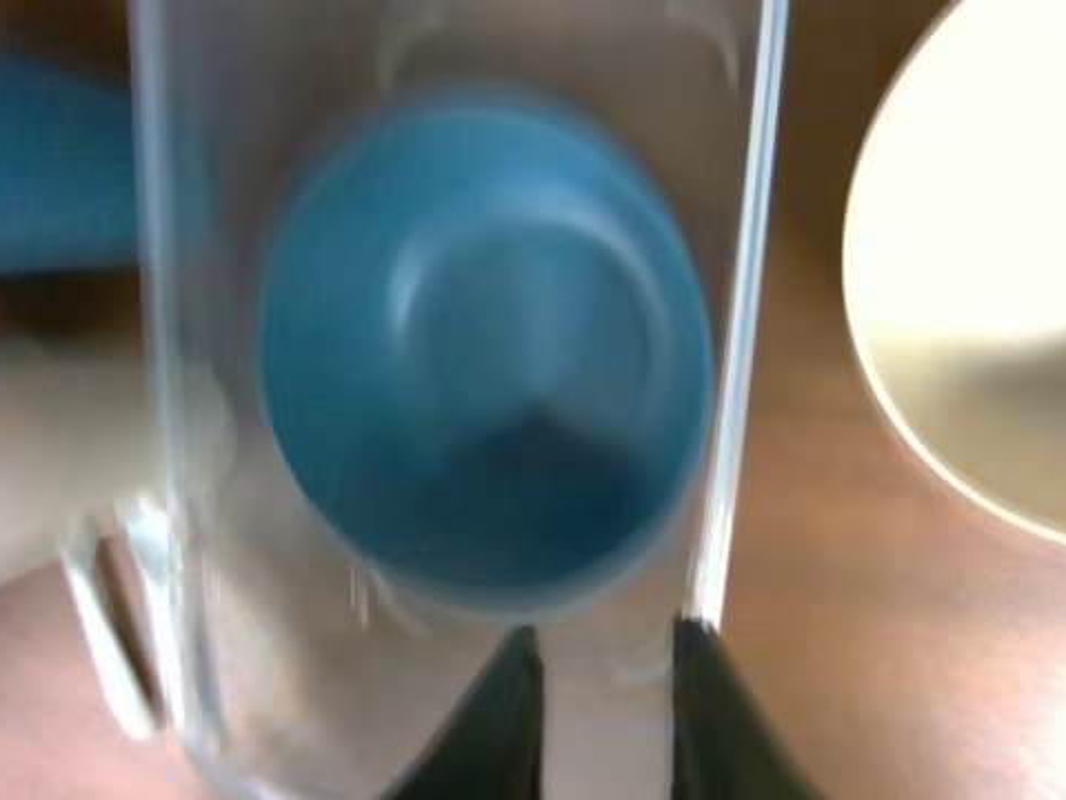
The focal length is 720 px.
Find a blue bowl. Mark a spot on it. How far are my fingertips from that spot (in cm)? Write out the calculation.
Where the fingertips would meet: at (584, 662), depth ≈ 9.5 cm
Blue bowl: at (487, 334), depth ≈ 30.5 cm
Forward = object depth − fingertip depth = 30.5 − 9.5 = 21.0 cm
Right of the fingertips ≈ -4.2 cm
Down from the fingertips ≈ -6.1 cm
Total distance = √(forward² + right² + down²) = √(21.0² + (-4.2)² + (-6.1)²) = 22.3 cm
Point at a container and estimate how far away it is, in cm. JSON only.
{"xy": [318, 658], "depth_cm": 36.4}
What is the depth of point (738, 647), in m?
0.301
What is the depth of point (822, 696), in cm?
29.5
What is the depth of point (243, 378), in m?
0.345
